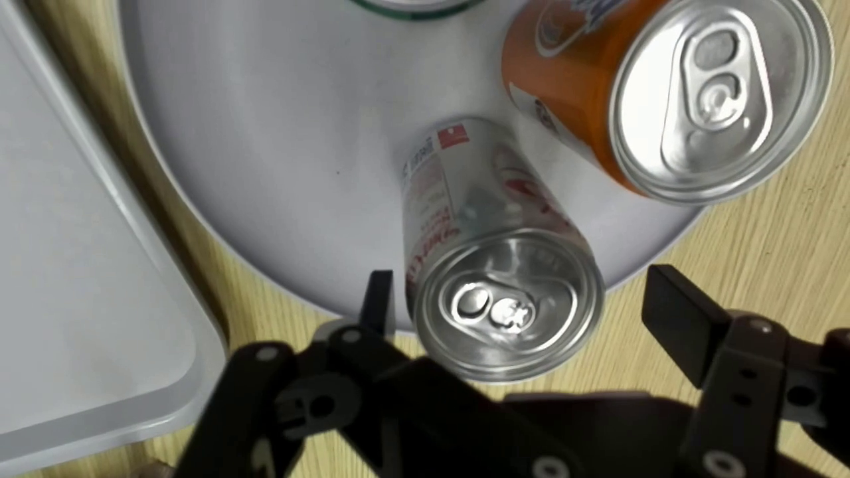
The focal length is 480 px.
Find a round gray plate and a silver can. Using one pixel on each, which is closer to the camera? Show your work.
Round gray plate: pixel (285, 153), depth ≈ 21.8 cm
Silver can: pixel (494, 253), depth ≈ 12.8 cm
Compare the depths: 12.8 < 21.8
Closer to the camera: silver can
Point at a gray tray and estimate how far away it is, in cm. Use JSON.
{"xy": [80, 233], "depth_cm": 22.8}
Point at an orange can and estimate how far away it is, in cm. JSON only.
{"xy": [578, 85], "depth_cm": 12.7}
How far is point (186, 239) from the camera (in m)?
0.237
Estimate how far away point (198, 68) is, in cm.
19.9
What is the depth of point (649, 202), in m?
0.236
